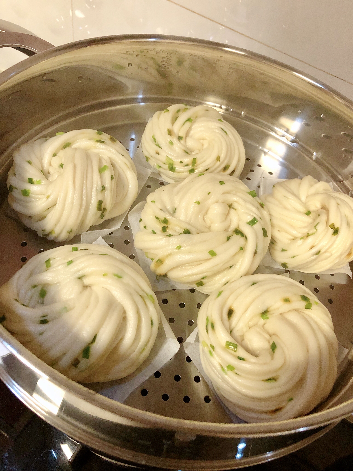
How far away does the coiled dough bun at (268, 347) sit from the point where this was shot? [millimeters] ~278 millimeters.
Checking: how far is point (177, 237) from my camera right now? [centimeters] ~31.2 centimeters.
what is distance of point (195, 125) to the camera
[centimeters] ~38.6 centimeters.
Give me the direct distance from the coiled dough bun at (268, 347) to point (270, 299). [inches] ~1.3 inches.
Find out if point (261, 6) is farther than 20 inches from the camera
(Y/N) N.
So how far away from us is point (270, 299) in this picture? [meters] ~0.292 meters.
